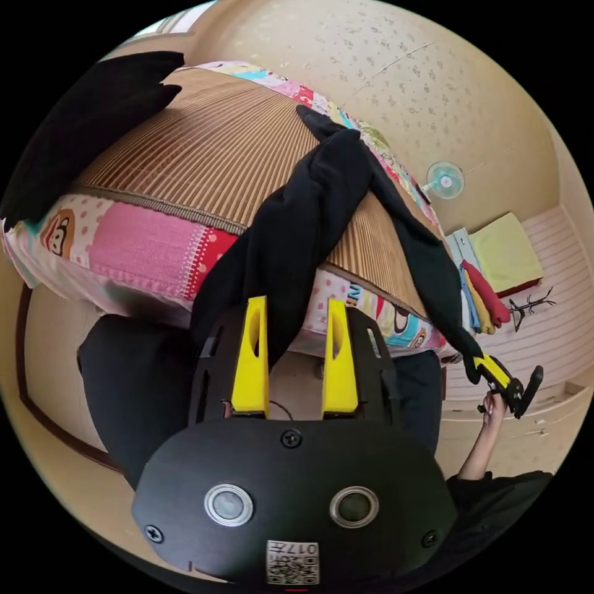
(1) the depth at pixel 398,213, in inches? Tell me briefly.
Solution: Somewhere near 16.2in.
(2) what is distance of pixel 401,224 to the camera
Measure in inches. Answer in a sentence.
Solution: Pixel 401,224 sits about 16.7in away.
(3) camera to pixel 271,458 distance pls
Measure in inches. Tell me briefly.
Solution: 1.6in.
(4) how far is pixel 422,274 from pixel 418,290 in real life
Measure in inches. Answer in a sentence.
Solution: The distance is about 2.0in.
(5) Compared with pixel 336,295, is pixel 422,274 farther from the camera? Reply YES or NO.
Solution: YES
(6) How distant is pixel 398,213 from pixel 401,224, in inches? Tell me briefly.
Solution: 1.3in
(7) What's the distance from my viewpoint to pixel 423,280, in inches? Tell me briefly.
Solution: Looks like 15.4in.
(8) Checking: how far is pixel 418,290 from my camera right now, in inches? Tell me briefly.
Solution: Around 15.2in.
